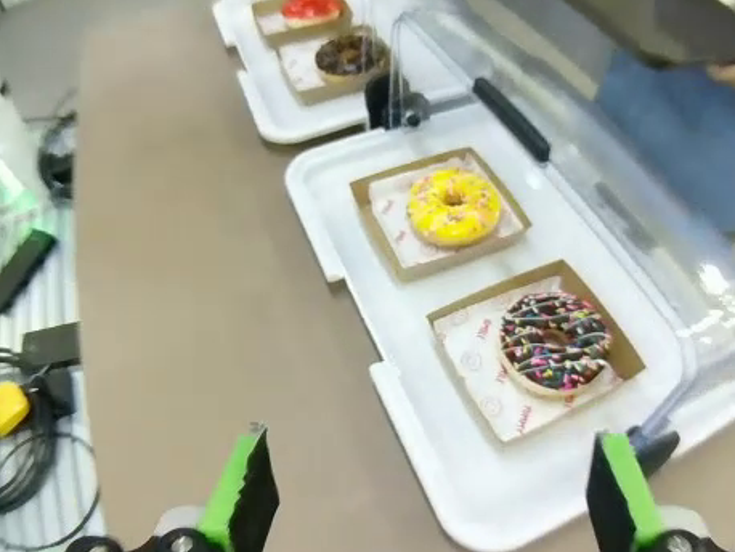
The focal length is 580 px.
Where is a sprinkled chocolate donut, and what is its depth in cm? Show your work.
Location: (552, 339)
Edge pixels: (516, 300), (587, 383)
Size in the image = sqrt((587 - 516)^2 + (383 - 300)^2) = 109 px
True size: about 9.1 cm
Depth = focal length * true size / size in the image = 580 * 9.1 / 109 = 48.4 cm
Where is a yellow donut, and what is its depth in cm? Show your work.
Location: (453, 202)
Edge pixels: (408, 207), (499, 207)
Size in the image = 499 - 408 = 91 px
True size: about 8.9 cm
Depth = focal length * true size / size in the image = 580 * 8.9 / 91 = 56.7 cm
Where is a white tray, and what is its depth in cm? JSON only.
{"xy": [496, 495], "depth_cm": 41.3}
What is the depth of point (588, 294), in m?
0.490
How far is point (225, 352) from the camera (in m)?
0.507
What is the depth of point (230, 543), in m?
0.103
